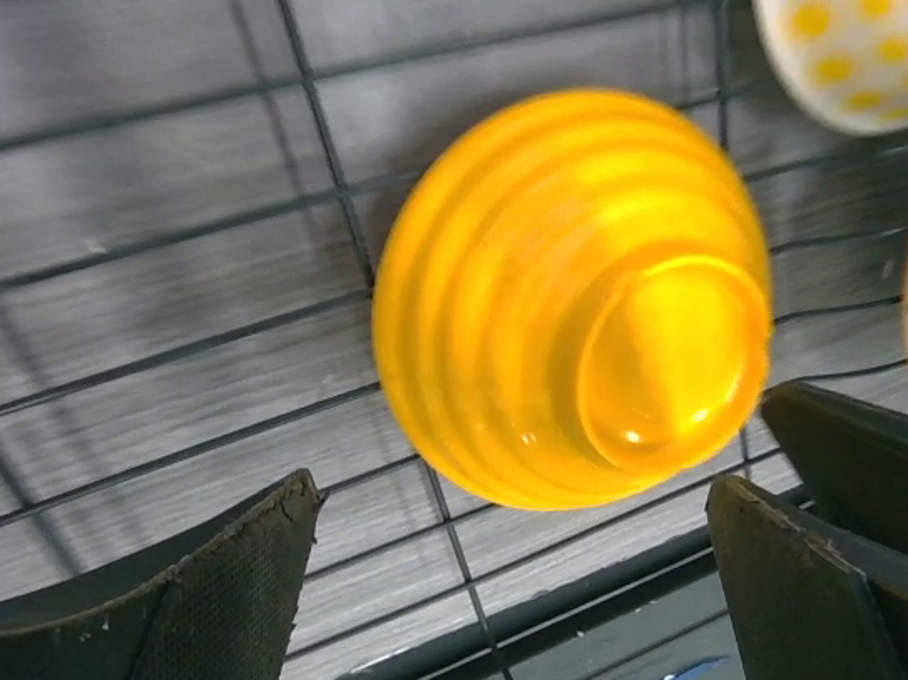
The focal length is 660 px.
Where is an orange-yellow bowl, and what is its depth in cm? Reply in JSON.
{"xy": [574, 318], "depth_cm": 15.2}
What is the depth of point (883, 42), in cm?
17.2
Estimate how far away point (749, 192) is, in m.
0.233
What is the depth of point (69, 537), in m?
0.192
